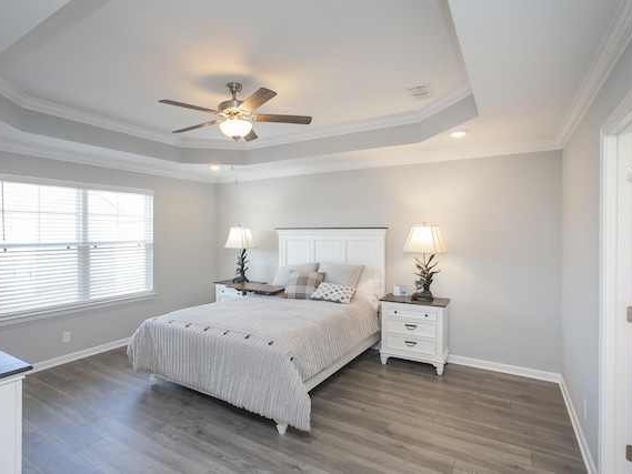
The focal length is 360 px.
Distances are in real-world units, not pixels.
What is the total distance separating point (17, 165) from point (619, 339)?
5159 millimetres

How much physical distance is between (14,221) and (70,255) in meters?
0.66

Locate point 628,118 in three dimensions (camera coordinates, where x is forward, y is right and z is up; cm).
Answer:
(172, 146, 56)

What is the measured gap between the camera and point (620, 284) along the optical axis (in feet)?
6.35

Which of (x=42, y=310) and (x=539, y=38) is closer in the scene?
(x=539, y=38)

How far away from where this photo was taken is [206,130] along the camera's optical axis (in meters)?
4.12

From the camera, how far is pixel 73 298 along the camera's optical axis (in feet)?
13.5

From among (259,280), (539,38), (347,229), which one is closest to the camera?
(539,38)

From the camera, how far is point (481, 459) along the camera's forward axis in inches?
93.9

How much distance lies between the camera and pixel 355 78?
2.79 metres

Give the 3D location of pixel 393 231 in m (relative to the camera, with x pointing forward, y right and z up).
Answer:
(4.42, 0.95, 0.07)

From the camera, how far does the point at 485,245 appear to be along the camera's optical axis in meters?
3.93

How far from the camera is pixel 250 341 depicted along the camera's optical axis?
279 cm

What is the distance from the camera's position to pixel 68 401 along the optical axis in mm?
3075

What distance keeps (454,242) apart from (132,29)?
3.57 m

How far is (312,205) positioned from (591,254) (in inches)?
129

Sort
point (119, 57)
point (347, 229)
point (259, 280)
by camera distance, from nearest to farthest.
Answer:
point (119, 57) < point (347, 229) < point (259, 280)

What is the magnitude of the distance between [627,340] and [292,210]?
12.9 ft

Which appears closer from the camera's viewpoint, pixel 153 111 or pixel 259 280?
pixel 153 111

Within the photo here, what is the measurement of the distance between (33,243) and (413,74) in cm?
413

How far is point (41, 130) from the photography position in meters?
3.26

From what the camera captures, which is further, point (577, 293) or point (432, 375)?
point (432, 375)

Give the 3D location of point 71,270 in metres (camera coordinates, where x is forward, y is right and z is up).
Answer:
(4.10, -2.87, -0.39)
